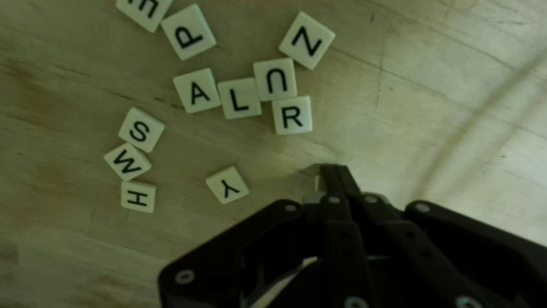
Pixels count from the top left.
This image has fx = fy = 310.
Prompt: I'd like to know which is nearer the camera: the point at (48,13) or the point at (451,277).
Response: The point at (451,277).

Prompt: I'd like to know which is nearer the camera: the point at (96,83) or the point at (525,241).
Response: The point at (525,241).

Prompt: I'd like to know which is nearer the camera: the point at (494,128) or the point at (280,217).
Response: The point at (280,217).

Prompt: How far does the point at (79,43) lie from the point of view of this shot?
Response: Around 14.8 centimetres.

